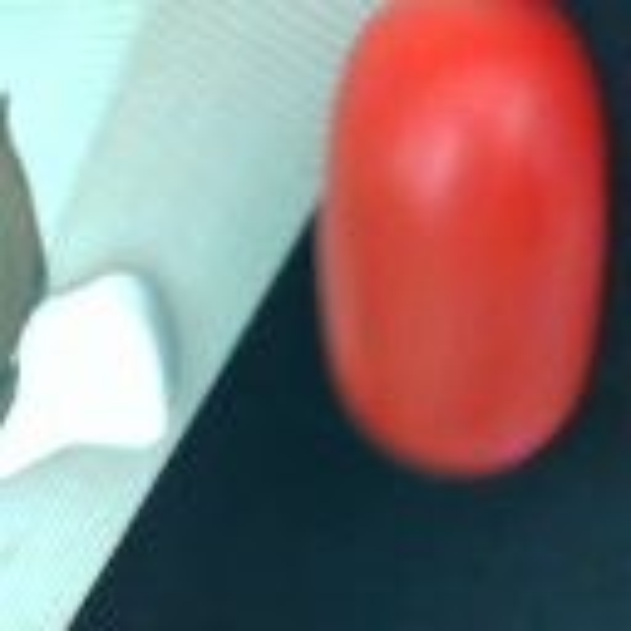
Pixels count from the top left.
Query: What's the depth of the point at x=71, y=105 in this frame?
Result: approximately 142 mm
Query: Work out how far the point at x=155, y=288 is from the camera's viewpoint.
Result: approximately 157 mm
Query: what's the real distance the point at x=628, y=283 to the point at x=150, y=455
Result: approximately 132 mm
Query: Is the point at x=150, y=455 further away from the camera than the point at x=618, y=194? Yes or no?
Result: yes
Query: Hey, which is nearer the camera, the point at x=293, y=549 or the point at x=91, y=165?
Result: the point at x=91, y=165
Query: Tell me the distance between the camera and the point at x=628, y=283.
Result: approximately 145 mm
